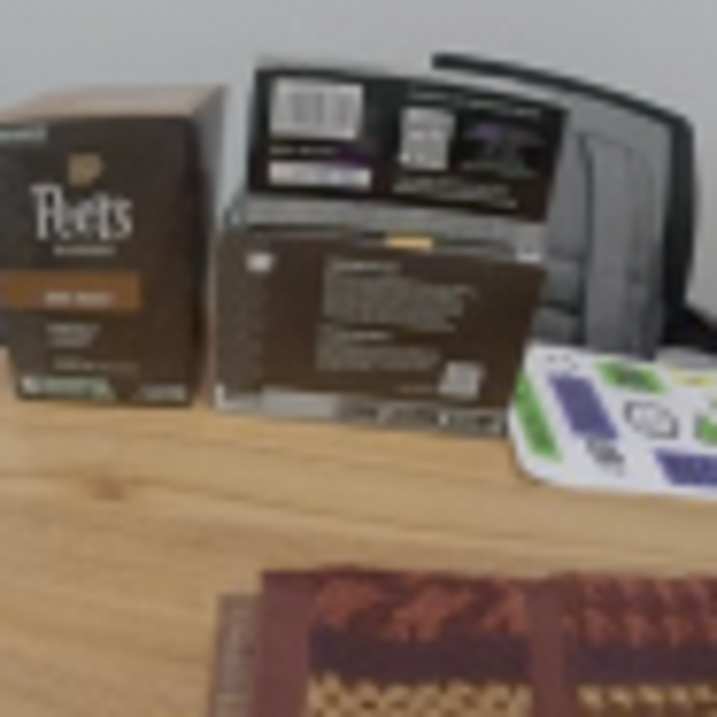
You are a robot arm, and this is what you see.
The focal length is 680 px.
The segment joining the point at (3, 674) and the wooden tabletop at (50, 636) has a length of 2.3 centimeters.
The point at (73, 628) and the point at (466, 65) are 88.3 centimeters apart.
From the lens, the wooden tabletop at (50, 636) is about 20.3 centimeters away.
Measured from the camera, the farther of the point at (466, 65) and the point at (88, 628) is the point at (466, 65).
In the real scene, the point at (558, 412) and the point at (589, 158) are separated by 56.6 centimeters, point to point.
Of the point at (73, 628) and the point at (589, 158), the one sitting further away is the point at (589, 158).
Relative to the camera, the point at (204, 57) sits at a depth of 131.4 centimeters.
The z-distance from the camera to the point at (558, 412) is 36.5 centimeters.
